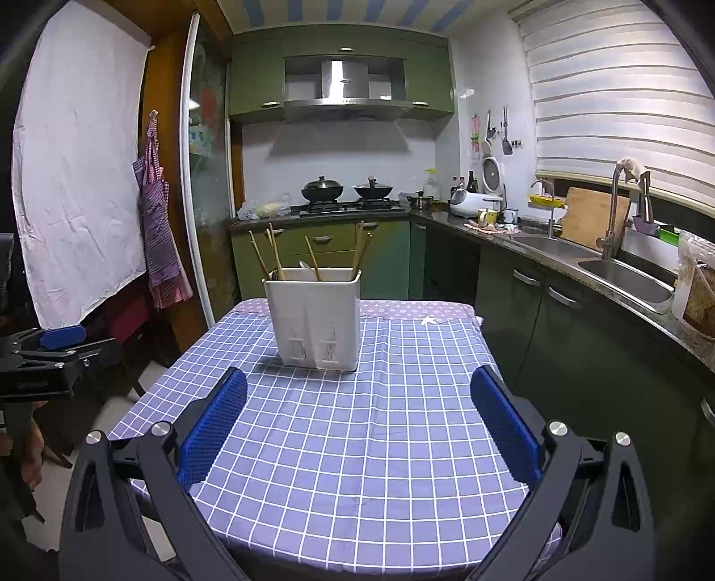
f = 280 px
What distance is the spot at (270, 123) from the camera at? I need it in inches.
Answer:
I'd say 76.3 inches.
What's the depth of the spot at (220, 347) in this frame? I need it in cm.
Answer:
The camera is 51.4 centimetres from the spot at (220, 347).
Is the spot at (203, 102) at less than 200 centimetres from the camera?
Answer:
Yep
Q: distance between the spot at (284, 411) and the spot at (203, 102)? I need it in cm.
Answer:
They're about 174.7 centimetres apart.
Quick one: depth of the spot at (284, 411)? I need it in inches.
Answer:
Looks like 14.2 inches.
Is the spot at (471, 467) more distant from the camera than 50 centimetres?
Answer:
Nope
